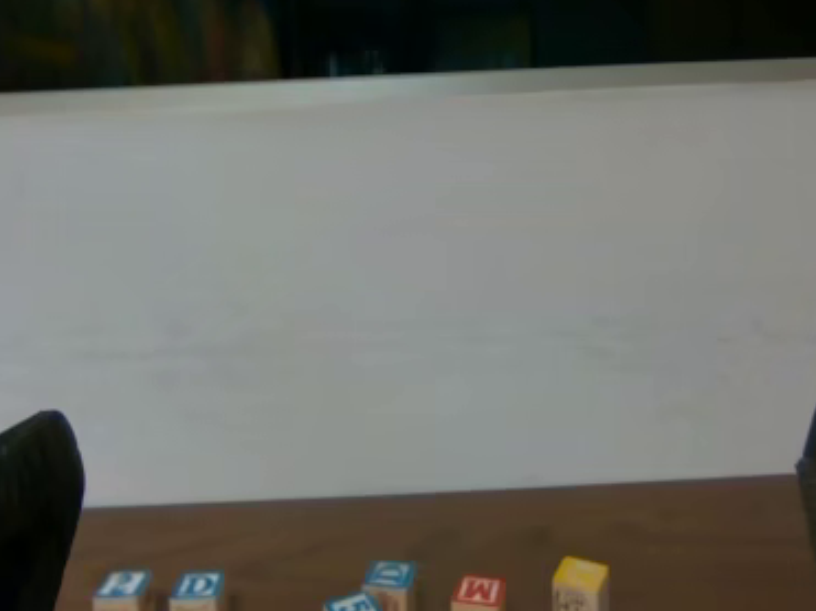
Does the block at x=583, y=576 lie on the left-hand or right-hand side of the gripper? Right
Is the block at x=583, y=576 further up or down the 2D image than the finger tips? Down
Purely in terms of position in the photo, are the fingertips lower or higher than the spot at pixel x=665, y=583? Higher
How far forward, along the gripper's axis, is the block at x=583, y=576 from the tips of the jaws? 25.8 cm
